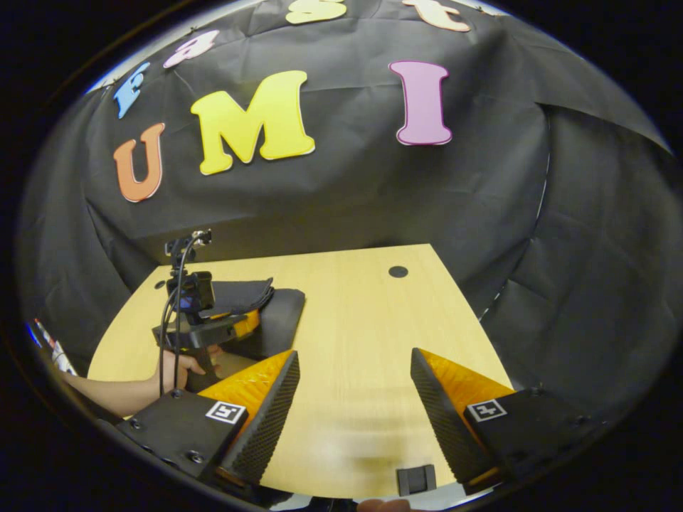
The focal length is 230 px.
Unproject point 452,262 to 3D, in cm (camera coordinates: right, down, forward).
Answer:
(39.0, 2.2, 73.4)

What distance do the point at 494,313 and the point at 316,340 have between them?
864 millimetres

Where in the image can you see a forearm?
(112, 394)

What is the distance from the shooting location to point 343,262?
2.233ft

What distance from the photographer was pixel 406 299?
516 millimetres

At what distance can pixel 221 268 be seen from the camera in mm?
704

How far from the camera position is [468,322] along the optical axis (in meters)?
0.426

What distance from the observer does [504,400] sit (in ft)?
0.193

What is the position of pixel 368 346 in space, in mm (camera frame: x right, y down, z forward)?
(51, 198, 404)

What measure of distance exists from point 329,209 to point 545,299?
34.38 inches

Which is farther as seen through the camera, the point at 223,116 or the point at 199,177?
the point at 199,177

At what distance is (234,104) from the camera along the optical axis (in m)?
0.423

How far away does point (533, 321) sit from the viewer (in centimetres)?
64.7

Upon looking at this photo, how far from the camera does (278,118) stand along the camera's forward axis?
46.8 cm

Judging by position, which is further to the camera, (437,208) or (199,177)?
(437,208)

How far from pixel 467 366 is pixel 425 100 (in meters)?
0.729

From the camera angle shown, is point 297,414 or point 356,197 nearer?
point 297,414

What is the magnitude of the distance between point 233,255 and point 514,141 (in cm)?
104.0

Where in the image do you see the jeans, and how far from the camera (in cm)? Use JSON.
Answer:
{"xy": [274, 316], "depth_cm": 47.6}
